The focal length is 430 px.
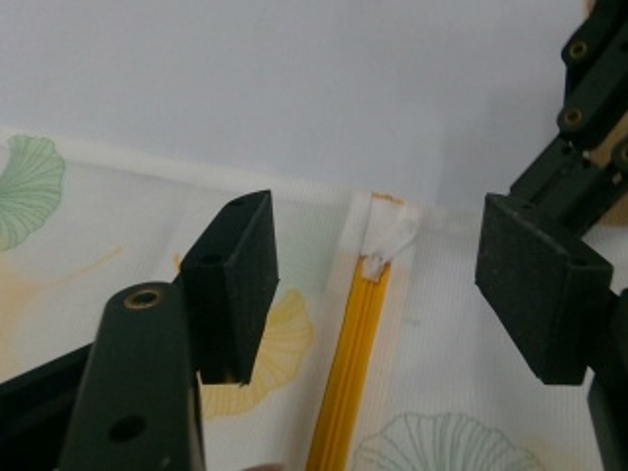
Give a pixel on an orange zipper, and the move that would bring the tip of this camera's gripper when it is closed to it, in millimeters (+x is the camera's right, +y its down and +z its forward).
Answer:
(350, 362), offset (-2, 45, 28)

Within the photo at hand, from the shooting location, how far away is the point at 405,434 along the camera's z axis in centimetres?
12.4

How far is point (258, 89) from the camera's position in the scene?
20.3 cm

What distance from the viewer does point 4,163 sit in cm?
18.3

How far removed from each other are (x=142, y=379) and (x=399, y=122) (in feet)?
0.529

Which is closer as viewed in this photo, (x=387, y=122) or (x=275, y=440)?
(x=275, y=440)

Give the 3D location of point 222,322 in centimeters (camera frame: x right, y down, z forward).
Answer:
(-1.6, 1.5, 7.7)

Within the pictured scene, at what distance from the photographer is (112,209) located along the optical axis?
17.0 cm

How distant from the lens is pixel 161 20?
0.766 ft

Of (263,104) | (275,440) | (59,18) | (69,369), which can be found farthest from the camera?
(59,18)

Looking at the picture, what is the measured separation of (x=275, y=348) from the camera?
138 millimetres

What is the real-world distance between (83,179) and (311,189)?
91 mm

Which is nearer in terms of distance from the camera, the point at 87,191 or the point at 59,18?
the point at 87,191

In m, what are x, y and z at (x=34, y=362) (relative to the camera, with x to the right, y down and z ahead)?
(-0.087, 0.040, 0.140)

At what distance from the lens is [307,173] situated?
17.5 cm

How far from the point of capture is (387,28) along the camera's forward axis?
0.228 m

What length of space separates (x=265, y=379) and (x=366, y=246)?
5.7 centimetres

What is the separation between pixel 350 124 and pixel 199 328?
135mm
